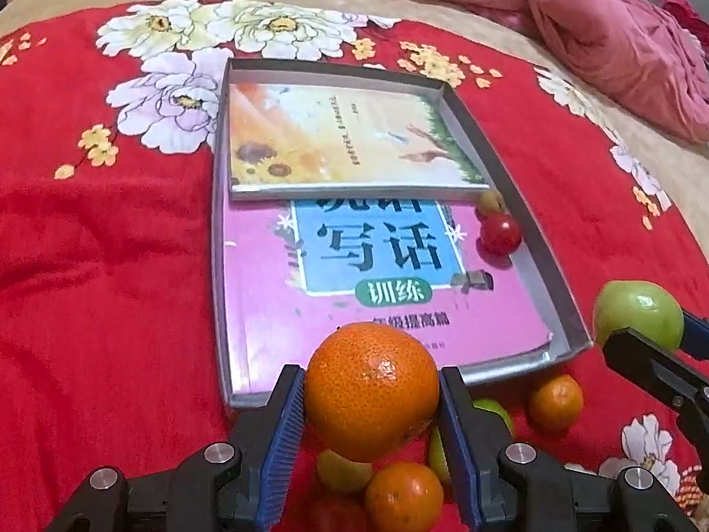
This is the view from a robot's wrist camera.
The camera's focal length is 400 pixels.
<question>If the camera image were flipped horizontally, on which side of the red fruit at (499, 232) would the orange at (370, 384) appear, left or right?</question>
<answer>right</answer>
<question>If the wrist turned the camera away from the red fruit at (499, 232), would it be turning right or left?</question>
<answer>left</answer>
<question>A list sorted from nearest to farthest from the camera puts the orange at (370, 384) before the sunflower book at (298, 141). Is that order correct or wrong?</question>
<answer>correct</answer>
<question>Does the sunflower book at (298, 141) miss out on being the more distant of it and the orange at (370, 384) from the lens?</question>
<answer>no</answer>
